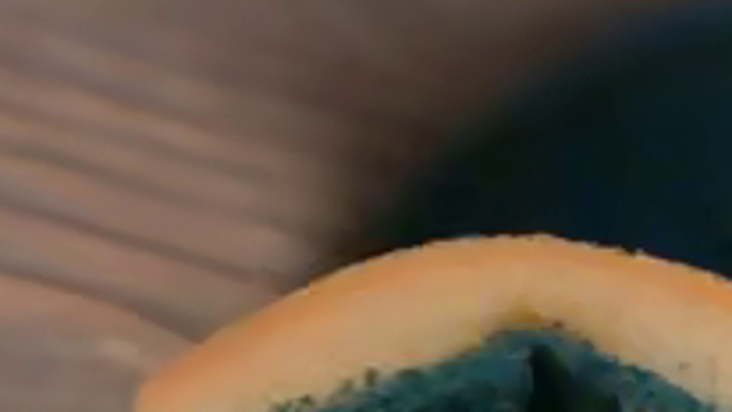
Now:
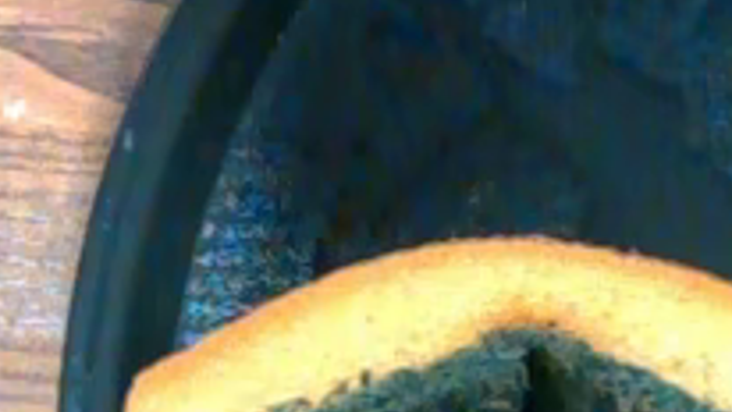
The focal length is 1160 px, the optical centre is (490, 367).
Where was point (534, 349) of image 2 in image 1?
moved
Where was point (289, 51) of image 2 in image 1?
hidden
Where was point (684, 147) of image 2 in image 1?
hidden
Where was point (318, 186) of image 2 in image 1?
out of view
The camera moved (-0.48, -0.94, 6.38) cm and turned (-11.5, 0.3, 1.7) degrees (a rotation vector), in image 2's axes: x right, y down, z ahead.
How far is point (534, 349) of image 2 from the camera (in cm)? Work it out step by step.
In image 1: it moved, so can't triangulate
Depth by eye ≈ 6.8 cm
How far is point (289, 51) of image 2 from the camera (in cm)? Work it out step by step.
In image 1: hidden, so can't triangulate
Depth by eye ≈ 20.7 cm
